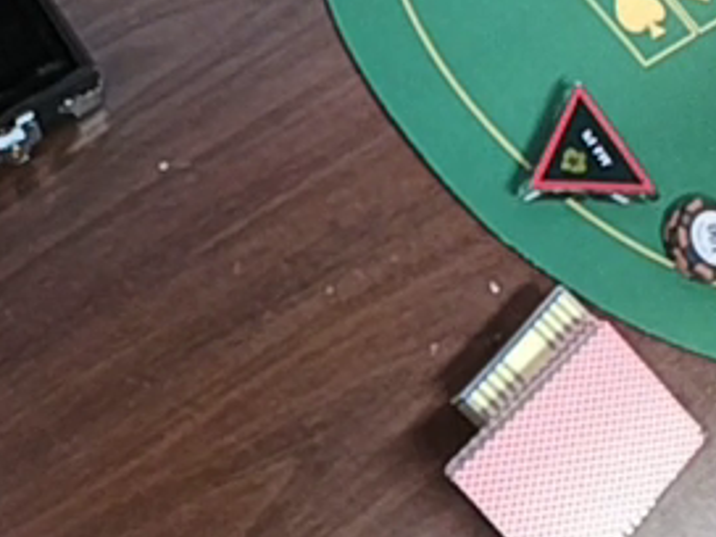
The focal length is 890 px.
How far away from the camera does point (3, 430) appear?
1.101 ft

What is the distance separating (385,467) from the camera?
352 mm

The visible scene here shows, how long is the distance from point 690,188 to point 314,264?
0.187 meters

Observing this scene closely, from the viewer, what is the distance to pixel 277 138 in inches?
15.35

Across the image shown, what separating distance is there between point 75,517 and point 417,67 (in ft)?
0.823

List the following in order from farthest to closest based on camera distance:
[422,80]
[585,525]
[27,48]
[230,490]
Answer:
[422,80] > [27,48] > [230,490] > [585,525]

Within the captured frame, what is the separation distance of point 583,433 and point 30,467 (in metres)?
0.220

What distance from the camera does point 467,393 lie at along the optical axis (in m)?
0.347

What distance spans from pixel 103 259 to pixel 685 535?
0.917 feet

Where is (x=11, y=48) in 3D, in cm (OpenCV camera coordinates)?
(-15.1, -10.0, 36.5)

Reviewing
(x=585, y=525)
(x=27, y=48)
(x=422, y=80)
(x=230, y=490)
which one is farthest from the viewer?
(x=422, y=80)

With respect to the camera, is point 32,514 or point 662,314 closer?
point 32,514

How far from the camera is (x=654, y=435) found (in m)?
0.334

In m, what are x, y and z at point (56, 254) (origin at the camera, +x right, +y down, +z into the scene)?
(-0.128, -0.007, 0.361)

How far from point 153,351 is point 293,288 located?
2.51 inches

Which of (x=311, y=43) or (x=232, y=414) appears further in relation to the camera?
(x=311, y=43)

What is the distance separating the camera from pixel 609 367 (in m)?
0.339

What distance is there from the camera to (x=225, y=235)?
373mm

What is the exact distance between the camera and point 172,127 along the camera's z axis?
38.5 cm

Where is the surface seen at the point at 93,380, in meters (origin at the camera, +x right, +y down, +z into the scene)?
(-0.108, 0.045, 0.347)

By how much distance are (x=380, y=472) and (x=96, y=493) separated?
4.53 inches

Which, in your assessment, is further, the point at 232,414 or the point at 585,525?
the point at 232,414

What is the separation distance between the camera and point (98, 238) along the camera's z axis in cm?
36.6
